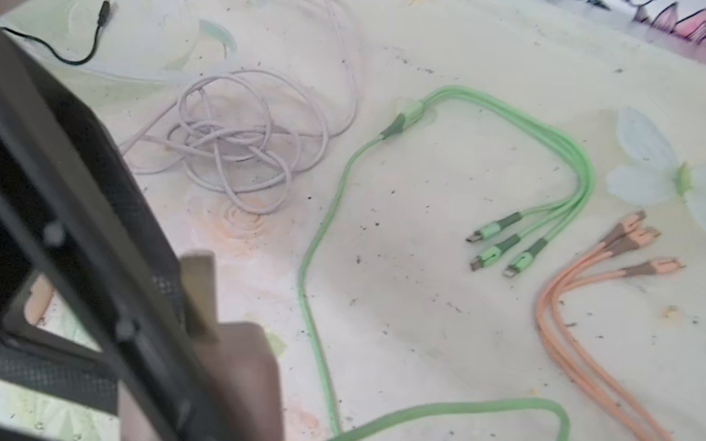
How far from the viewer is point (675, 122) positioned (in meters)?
0.454

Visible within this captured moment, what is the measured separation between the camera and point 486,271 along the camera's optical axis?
1.218 ft

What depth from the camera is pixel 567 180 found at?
0.417 metres

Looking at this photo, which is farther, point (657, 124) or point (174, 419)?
point (657, 124)

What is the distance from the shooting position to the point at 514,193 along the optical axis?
1.332 feet

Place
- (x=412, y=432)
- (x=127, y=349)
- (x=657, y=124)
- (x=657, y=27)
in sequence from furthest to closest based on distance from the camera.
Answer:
1. (x=657, y=27)
2. (x=657, y=124)
3. (x=412, y=432)
4. (x=127, y=349)

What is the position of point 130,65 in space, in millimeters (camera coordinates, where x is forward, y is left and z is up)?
(434, 197, 127)

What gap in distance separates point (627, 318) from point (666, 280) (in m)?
0.040

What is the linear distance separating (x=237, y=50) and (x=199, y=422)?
0.426 m

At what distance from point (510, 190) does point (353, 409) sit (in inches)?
7.52

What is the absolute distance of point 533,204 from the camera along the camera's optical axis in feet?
1.320

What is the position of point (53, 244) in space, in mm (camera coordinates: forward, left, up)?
(60, 39, -3)

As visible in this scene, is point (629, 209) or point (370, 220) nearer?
point (370, 220)

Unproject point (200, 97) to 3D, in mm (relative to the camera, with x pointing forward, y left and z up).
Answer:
(423, 130, 95)

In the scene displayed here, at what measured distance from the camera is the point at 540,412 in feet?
1.075

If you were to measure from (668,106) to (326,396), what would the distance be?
0.340 meters

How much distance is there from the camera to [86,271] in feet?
0.210

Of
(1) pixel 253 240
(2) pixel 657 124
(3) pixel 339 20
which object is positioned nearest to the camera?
(1) pixel 253 240

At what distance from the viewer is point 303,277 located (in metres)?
0.352

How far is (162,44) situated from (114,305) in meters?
0.438

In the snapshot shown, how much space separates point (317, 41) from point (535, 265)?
0.809ft

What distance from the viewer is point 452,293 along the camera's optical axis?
35.9cm

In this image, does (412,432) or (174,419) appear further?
(412,432)
